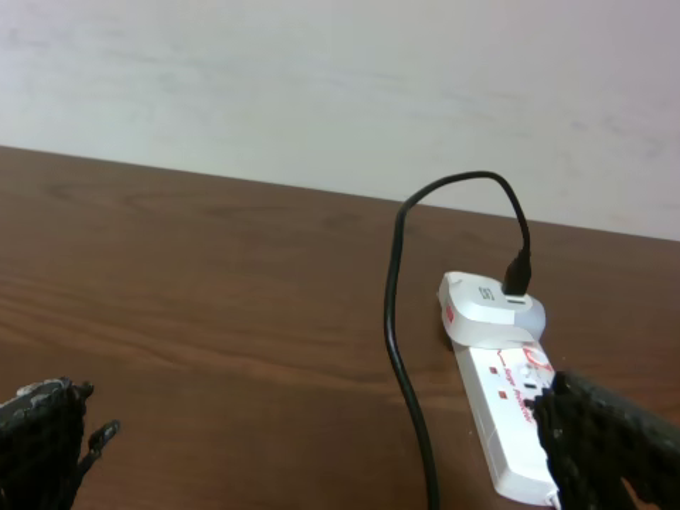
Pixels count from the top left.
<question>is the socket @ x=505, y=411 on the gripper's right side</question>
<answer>Yes</answer>
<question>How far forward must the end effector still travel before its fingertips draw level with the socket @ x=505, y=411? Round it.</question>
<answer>About 6 in</answer>
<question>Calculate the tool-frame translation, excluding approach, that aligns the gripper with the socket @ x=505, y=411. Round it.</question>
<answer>Right by 5 in, down by 6 in</answer>
